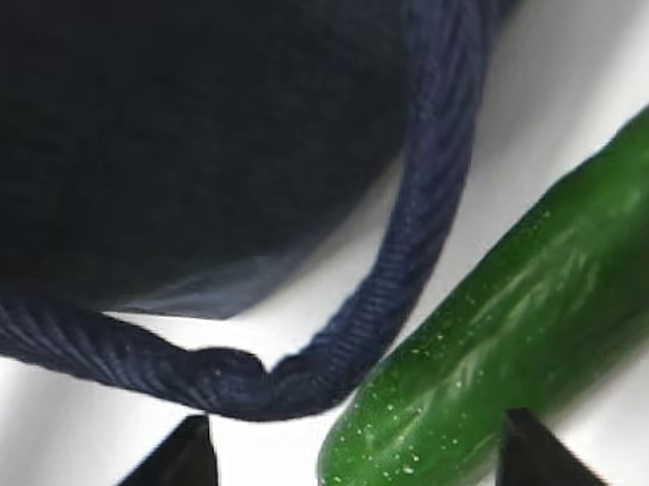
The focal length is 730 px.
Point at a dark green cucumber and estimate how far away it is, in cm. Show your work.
Position in the image: (627, 235)
Edges: (518, 223), (640, 345)
Apparent span = √((640 − 518)² + (345 − 223)²) = 173 px
True span ≈ 4.2 cm
Distance = focal length × true span / apparent span = 730 × 4.2 / 173 = 17.7 cm
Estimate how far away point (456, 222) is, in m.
0.239
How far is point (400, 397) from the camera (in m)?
0.193
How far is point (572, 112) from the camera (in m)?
0.218
